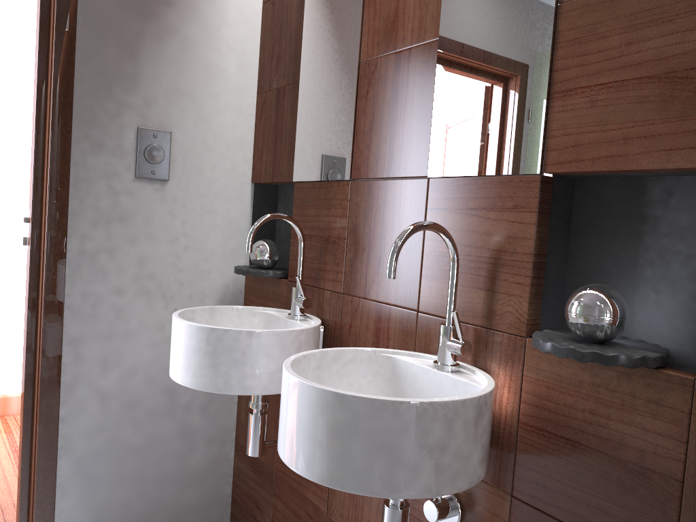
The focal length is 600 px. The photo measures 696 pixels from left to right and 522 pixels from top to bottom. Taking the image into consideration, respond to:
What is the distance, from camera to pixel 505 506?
1207mm

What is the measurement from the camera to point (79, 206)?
1861mm

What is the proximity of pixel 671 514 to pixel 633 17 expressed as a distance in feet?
2.66

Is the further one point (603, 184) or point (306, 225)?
point (306, 225)

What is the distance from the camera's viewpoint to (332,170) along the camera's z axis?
1.74 metres

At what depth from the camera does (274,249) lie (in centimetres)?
203

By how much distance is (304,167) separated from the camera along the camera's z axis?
1.87m

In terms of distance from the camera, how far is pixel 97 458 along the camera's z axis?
1.96 meters

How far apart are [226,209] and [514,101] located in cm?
121

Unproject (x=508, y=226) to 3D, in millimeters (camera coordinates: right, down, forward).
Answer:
(325, -69, 1219)

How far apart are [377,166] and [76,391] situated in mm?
1193

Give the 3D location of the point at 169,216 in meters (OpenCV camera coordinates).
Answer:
(-0.60, -0.15, 2.02)

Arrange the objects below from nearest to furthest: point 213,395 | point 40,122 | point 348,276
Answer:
point 348,276, point 40,122, point 213,395

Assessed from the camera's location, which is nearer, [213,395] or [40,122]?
[40,122]

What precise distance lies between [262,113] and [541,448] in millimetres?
1479

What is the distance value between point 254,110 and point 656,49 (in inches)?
57.7

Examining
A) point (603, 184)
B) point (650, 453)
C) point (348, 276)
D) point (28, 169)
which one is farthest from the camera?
point (28, 169)

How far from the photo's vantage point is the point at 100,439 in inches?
77.3

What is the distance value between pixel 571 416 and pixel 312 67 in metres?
1.26

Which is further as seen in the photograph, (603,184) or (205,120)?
(205,120)

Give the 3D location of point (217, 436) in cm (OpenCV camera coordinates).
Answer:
(-48, 64, 220)

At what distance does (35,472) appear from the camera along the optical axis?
1.87 metres

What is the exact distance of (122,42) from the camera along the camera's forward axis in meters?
1.89
